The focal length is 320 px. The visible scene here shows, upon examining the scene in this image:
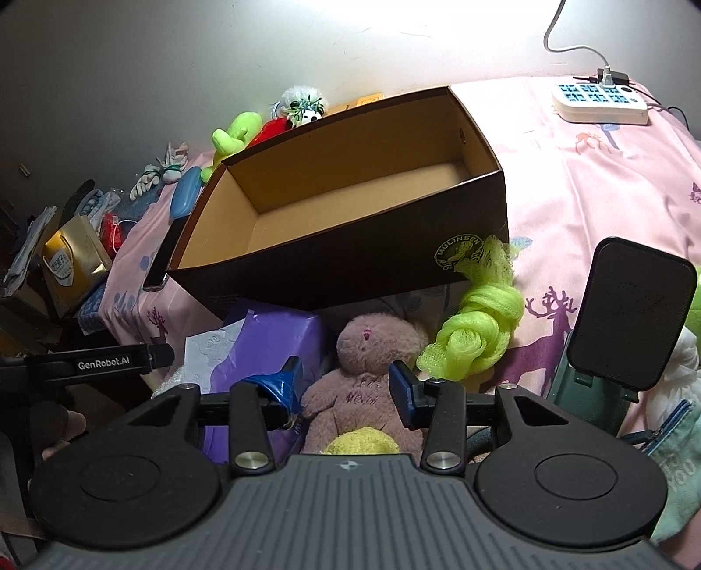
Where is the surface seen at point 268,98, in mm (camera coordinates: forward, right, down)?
(650, -188, -431)

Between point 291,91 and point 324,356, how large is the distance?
22.29 inches

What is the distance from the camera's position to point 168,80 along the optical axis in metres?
0.612

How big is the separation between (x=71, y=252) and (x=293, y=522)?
93.8cm

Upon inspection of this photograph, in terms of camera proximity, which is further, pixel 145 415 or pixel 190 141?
pixel 190 141

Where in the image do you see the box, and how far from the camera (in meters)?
[346,211], 0.417 meters

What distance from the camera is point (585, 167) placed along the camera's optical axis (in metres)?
0.308

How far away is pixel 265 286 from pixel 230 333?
54 millimetres

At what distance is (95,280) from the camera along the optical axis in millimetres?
669

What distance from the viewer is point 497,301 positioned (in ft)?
0.728

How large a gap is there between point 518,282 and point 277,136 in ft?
1.101

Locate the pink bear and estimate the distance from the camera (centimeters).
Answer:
(364, 373), 23.1 centimeters

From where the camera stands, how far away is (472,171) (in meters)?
0.362

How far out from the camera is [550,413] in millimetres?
67

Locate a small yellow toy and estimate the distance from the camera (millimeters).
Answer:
[362, 443], 172 millimeters

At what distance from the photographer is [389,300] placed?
1.024ft

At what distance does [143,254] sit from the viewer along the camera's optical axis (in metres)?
0.634

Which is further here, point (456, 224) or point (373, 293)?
point (373, 293)

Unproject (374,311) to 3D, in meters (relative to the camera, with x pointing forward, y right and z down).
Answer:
(0.313, 0.024, 0.024)

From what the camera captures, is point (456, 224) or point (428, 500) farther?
point (456, 224)

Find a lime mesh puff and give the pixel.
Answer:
(476, 331)
